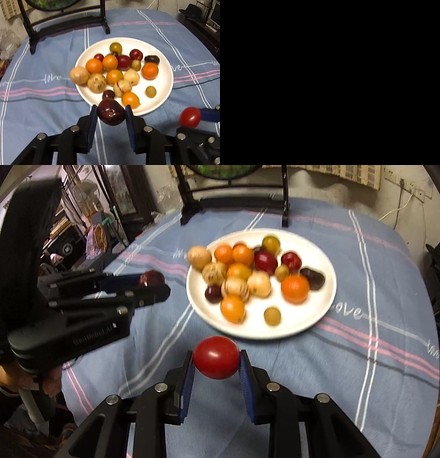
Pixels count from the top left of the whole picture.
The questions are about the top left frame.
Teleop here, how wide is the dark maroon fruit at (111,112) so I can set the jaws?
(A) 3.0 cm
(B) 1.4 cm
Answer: A
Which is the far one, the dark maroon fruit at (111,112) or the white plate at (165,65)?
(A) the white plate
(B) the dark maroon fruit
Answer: A
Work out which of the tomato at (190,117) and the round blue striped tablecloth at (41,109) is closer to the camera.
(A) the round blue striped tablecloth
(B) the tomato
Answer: B
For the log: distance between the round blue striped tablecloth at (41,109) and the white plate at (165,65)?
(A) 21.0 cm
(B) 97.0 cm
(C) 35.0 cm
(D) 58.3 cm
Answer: C
